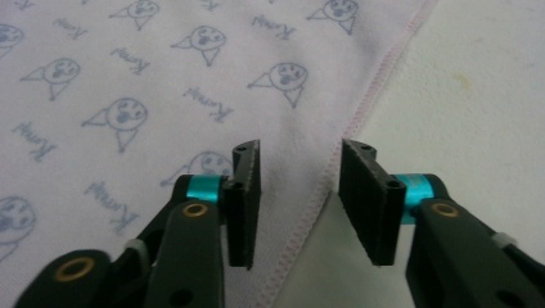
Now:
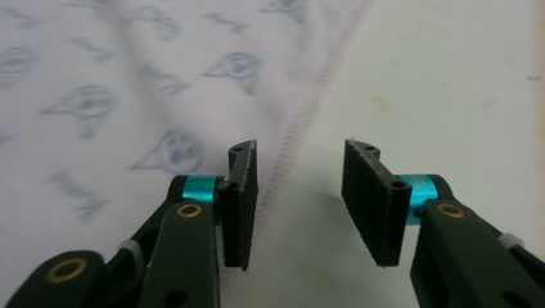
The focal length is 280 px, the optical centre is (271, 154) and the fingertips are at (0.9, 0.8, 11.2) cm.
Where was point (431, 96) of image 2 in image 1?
[518, 76]
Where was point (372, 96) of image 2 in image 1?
[453, 74]
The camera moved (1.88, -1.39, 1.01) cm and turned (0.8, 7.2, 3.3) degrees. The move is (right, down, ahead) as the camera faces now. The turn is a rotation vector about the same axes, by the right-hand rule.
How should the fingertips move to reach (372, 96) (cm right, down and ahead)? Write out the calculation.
In image 1: (453, 74)
Lens distortion: small
Without the rotation = (453, 74) rotated by (-0.8, -7.2, -3.3) degrees = (402, 75)
Parallax in x = 402 - 372 = 30 px
Pixels from centre = 402 - 271 = 131 px
Depth = (focal length · move right - pixels from centre · move ahead) / parallax = (280 · 1.88 - 131 · 1.01) / 30 = (526.4 - 132.31) / 30 = 394.09 / 30 = 13.1 cm
Right of the camera = (x - centre x) · depth / focal length = (372 - 271) · 13.1 / 280 = 4.7 cm
Down from the camera = (y - centre y) · depth / focal length = (96 - 154) · 13.1 / 280 = -2.7 cm
Offset = (right, down, depth) - fingertips = (4.7, -2.7, 13.1) - (0.9, 0.8, 11.2) = (3.8, -3.5, 1.9) cm
Between the fingers? no
